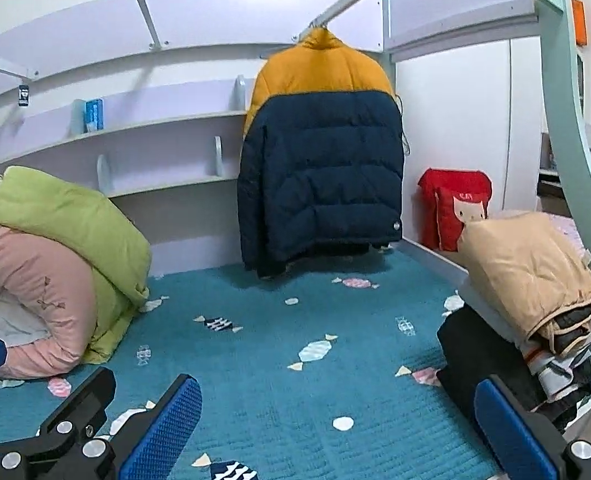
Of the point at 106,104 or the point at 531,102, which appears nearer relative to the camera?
the point at 106,104

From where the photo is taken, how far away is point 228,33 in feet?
3.888

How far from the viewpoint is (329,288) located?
48.06 inches

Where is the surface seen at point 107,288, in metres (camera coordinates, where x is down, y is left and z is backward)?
(0.124, 0.565, -0.899)

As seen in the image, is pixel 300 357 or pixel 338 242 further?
pixel 338 242

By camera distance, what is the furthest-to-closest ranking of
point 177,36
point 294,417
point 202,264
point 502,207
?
point 502,207, point 202,264, point 177,36, point 294,417

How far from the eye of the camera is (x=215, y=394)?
0.724 m

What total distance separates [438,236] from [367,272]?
531mm

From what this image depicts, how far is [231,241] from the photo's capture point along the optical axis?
4.777 ft

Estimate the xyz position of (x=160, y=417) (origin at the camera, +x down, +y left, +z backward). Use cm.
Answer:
(5.4, 4.5, -9.1)

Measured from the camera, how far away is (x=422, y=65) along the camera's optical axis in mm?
1494

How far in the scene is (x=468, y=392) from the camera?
55.8cm

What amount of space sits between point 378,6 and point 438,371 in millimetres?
1542

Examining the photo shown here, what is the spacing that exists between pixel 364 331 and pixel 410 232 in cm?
94.2

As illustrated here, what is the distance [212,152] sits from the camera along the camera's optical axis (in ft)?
4.244

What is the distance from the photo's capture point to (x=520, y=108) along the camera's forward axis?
162.8 centimetres

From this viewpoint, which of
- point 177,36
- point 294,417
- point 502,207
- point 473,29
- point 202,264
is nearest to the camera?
point 294,417

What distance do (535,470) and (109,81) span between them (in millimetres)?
1537

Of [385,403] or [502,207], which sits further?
[502,207]

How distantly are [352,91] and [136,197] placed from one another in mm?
923

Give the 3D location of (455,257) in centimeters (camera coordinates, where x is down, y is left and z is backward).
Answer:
(6.9, -73.7, -145.0)

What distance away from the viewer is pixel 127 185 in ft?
4.049

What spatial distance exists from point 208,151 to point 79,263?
667mm
